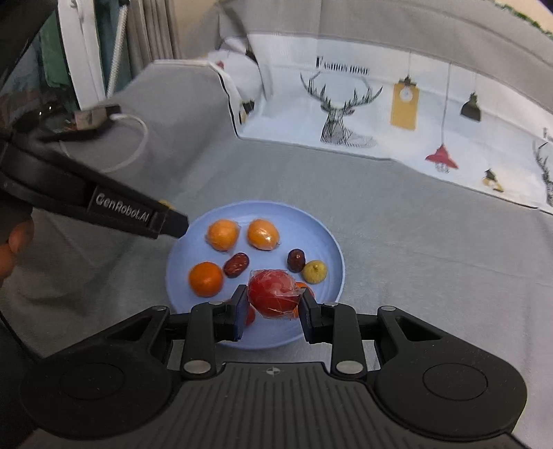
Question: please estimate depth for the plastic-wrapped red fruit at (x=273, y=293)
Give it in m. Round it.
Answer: It's 0.13 meters away.

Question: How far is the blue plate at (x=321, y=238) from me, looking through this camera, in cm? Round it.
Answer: Approximately 31 centimeters.

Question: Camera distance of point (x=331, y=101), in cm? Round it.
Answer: About 54 centimeters from the camera.

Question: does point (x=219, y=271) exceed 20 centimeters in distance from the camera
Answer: yes

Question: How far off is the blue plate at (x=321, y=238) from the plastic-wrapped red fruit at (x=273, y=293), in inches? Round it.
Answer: That's roughly 8 inches.

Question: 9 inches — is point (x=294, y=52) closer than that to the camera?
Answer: no

